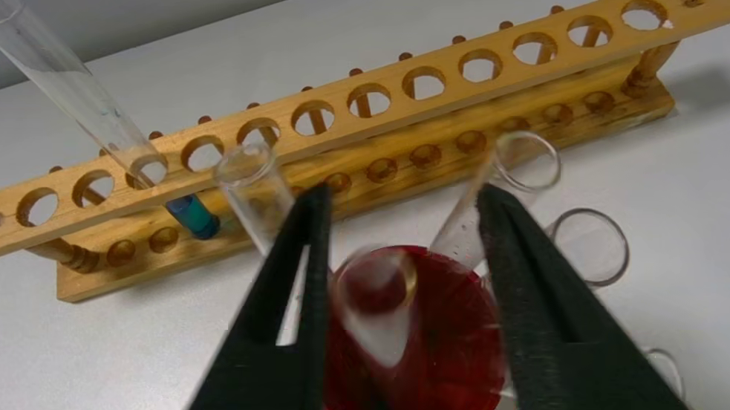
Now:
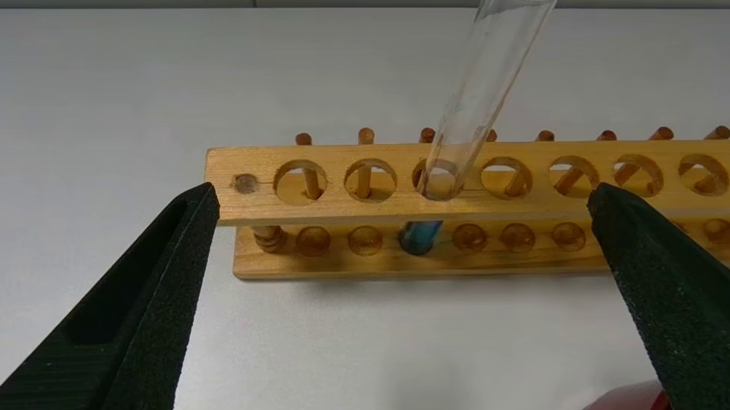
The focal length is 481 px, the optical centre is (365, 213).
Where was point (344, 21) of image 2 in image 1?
[142, 55]
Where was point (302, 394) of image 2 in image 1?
[133, 383]
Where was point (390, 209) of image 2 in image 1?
[108, 207]
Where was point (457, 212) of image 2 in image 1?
[161, 194]
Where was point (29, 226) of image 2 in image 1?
out of view
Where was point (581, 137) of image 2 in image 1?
hidden
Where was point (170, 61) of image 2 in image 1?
out of view
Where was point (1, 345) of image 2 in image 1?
out of view
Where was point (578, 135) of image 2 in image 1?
hidden
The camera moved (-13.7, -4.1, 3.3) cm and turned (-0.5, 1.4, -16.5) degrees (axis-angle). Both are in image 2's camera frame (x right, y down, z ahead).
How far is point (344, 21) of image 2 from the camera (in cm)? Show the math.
Match in image 1: (142, 55)
Lens distortion: small
Without the rotation = (142, 55) rotated by (0.5, -1.4, 16.5) degrees = (183, -11)
Disparity in x = 183 - 344 = -161 px
Pixels from centre = 183 - 365 = -182 px
Depth = (focal length * move right - pixels from centre * move ahead) / disparity = (481 * (-13.7) - (-182) * 3.3) / (-161) = (-6589.7 - (-600.6)) / (-161) = -5989.1 / (-161) = 37.2 cm
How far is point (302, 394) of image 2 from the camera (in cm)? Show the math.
Match in image 1: (133, 383)
Lens distortion: small
Without the rotation = (133, 383) rotated by (0.5, -1.4, 16.5) degrees = (80, 305)
Disparity in x = 80 - 302 = -222 px
Pixels from centre = 80 - 365 = -285 px
Depth = (focal length * move right - pixels from centre * move ahead) / disparity = (481 * (-13.7) - (-285) * 3.3) / (-222) = (-6589.7 - (-940.5)) / (-222) = -5649.2 / (-222) = 25.4 cm
